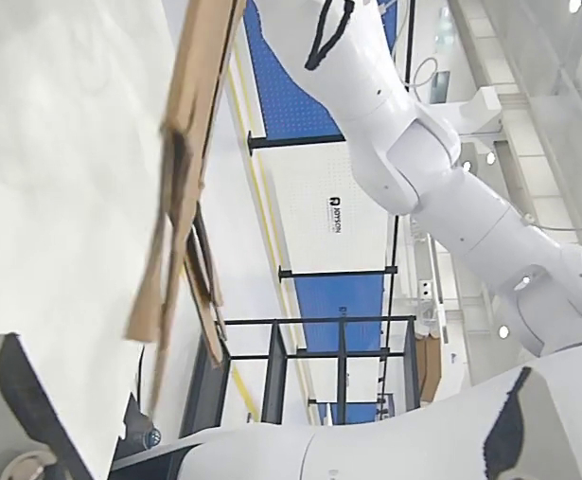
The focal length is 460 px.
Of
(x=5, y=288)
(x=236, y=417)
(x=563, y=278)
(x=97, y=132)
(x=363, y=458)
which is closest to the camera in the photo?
(x=5, y=288)

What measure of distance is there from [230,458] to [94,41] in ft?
1.545

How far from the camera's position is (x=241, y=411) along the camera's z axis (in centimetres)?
279.7

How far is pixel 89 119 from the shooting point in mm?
420

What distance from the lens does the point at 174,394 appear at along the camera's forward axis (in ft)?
6.264

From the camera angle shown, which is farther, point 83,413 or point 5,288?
point 83,413

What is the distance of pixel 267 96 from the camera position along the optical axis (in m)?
3.340

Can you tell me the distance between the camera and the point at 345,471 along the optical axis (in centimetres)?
47.0

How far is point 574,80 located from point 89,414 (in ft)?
19.238

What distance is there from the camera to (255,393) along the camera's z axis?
3096 millimetres

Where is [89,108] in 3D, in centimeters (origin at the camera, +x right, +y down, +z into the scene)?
(-17.5, -11.3, 42.2)

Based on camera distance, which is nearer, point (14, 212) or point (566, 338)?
point (14, 212)

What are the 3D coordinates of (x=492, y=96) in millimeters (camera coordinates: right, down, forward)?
(2272, -1596, 5551)

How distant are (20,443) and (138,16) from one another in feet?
1.806

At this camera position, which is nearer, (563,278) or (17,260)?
(17,260)

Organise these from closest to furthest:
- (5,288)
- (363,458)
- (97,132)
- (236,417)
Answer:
(5,288)
(97,132)
(363,458)
(236,417)

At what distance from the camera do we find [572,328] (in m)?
0.521

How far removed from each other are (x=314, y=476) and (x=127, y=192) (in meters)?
0.370

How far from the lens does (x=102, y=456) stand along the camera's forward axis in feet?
1.231

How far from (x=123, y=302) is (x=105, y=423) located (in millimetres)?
122

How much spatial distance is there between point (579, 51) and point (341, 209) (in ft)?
10.438

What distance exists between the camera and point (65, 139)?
381 millimetres

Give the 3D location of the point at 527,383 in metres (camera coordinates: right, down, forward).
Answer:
(0.059, 0.035, 0.107)
